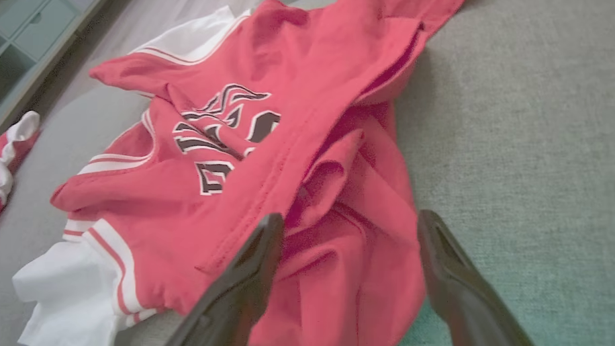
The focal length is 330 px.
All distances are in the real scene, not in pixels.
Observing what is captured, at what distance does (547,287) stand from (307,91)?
13.8 cm

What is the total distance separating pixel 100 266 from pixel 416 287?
219 mm

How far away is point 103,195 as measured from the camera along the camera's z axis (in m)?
0.255

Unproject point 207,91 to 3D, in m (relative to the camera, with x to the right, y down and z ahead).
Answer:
(-0.081, -0.066, 0.285)

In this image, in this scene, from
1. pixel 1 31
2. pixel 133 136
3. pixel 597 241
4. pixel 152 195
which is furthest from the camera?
pixel 1 31

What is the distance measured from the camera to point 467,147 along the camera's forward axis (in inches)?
6.26

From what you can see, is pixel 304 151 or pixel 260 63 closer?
pixel 304 151

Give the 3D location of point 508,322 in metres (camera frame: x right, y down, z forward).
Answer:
(0.041, 0.030, 0.061)

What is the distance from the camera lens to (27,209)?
0.388 metres

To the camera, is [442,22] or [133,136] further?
[133,136]

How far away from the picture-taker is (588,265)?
110 millimetres

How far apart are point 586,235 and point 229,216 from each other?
0.478ft

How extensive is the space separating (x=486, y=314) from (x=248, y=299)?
0.054 metres

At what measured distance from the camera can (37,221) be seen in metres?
0.359

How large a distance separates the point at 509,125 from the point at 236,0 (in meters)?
1.628

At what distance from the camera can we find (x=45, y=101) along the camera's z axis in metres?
2.081

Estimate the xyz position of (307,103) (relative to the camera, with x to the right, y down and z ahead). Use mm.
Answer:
(0, -33, 161)

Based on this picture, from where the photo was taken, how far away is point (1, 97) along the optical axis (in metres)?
1.847

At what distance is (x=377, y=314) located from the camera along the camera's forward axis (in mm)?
128

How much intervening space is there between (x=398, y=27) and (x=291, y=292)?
0.158 metres

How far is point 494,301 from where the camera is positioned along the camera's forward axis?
0.066 meters

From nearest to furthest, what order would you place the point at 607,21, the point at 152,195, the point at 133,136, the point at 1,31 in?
the point at 607,21 → the point at 152,195 → the point at 133,136 → the point at 1,31

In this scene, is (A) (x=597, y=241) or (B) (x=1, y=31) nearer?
(A) (x=597, y=241)
